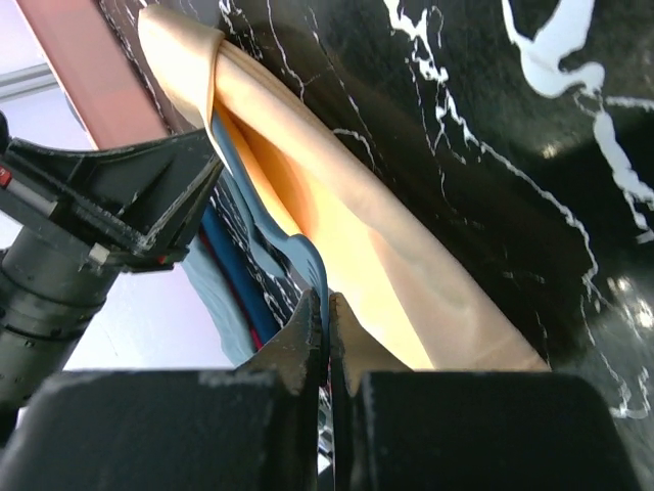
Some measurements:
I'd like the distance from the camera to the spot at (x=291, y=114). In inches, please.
6.6 inches.
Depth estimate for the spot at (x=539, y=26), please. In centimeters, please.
8.6 centimeters.
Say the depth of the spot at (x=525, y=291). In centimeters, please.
12.5 centimeters.
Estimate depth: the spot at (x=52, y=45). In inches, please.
18.5 inches.
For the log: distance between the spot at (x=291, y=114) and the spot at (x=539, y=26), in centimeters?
10.3 centimeters.
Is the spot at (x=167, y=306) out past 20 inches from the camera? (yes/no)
Yes.
